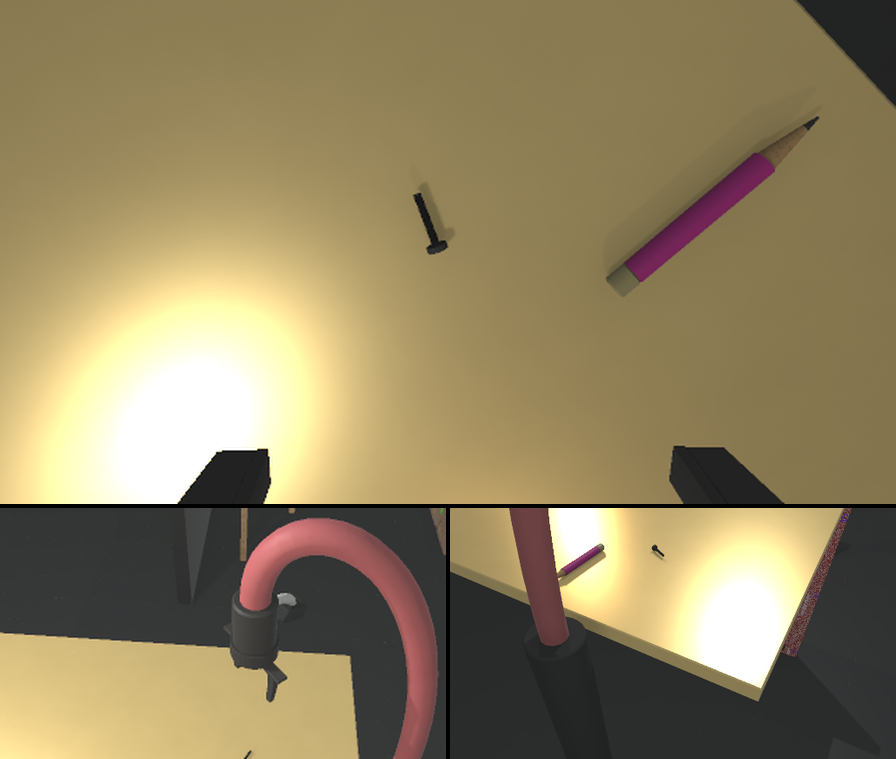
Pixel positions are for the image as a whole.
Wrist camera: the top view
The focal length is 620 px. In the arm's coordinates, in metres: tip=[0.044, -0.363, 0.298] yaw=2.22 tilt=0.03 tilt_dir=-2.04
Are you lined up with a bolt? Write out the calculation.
Bolt: pixel (429, 227)
Going straight down, the gripper lands at: (439, 211)
Gap right in the picture ≈ -0.005 m
Gap up in the picture ≈ -0.007 m
Picture right, in the arm's axes = (cos(yaw), sin(yaw)) = (cos(2.22), sin(2.22)) = (-0.605, 0.797)
Picture up, in the arm's axes = (-sin(yaw), cos(yaw)) = (-0.797, -0.605)
Move = gap right × picture right + gap up × picture up = -0.005 × (-0.605, 0.797) + (-0.007) × (-0.797, -0.605) = (0.009, 0.000) m
New position = tip + move = (0.044, -0.363) + (0.009, 0.000) = (0.053, -0.363) m
Distance to move = √(0.009² + 0.000²) = 0.009 m
Lined up (within 0.02 m)? 0.009 < 0.02, so yes
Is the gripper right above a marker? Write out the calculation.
Marker: pixel (704, 211)
Going straight down, the gripper lands at: (439, 211)
Gap right in the picture ≈ 0.141 m
Gap up in the picture ≈ 0.002 m
Picture right, in the arm's axes = (cos(yaw), sin(yaw)) = (cos(2.22), sin(2.22)) = (-0.605, 0.797)
Picture up, in the arm's axes = (-sin(yaw), cos(yaw)) = (-0.797, -0.605)
Move = gap right × picture right + gap up × picture up = 0.141 × (-0.605, 0.797) + 0.002 × (-0.797, -0.605) = (-0.087, 0.111) m
New position = tip + move = (0.044, -0.363) + (-0.087, 0.111) = (-0.043, -0.252) m
Distance to move = √((-0.087)² + 0.111²) = 0.141 m
Lined up (within 0.02 m)? 0.141 ≥ 0.02, so no
